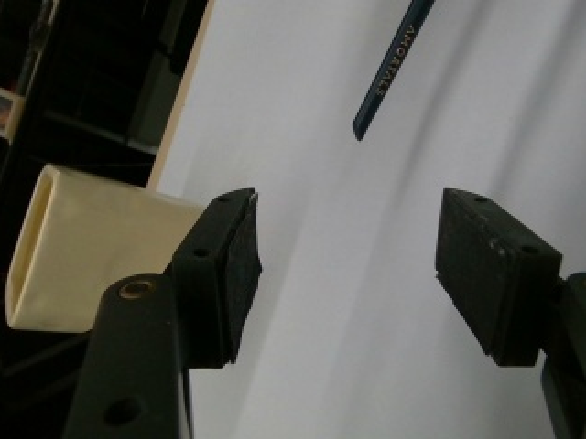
**How far away from the viewer does pixel (85, 30) sit? Reply in plain English.**
The depth at pixel (85, 30) is 145.3 cm.

**What's the as-the-crow-flies distance from pixel (449, 39) to pixel (553, 171)? Reply in plain English.**
Measured point to point, pixel (449, 39) and pixel (553, 171) are 8.3 cm apart.

**Let me know the depth of pixel (449, 39). Reply in plain English.**
The camera sees pixel (449, 39) at a depth of 17.5 cm.

**Find the real distance, not the image one, between pixel (94, 183) and pixel (79, 68). Reply in plain English.**
The real-world distance between pixel (94, 183) and pixel (79, 68) is approximately 150.1 cm.

**Pixel (553, 171) or pixel (211, 264), farther from camera? Reply in plain English.**
Of pixel (553, 171) and pixel (211, 264), the camera is farther from pixel (553, 171).

**At what distance from the camera does pixel (519, 339) appear? Reply in plain English.**
From where the picture was taken, pixel (519, 339) is about 7.5 cm away.

**How far away from the viewer does pixel (79, 68) sit? Reply in plain English.**
From where the picture was taken, pixel (79, 68) is about 146.7 cm away.

**Estimate the camera's range to pixel (94, 183). Reply in plain English.**
The distance between the lens and pixel (94, 183) is 21.7 cm.

